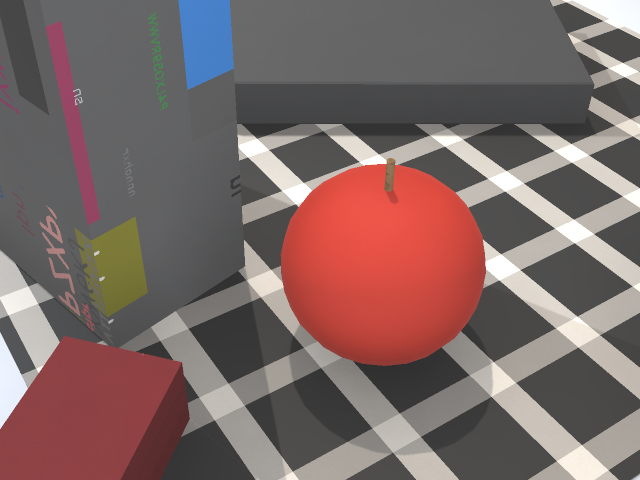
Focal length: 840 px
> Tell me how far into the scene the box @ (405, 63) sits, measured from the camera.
38.1 centimetres
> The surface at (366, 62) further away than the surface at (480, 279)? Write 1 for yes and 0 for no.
1
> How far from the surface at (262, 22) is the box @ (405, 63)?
7.7 centimetres
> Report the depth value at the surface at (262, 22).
41.0 centimetres
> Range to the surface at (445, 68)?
37.8 centimetres
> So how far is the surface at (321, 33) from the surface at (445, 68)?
6.4 centimetres
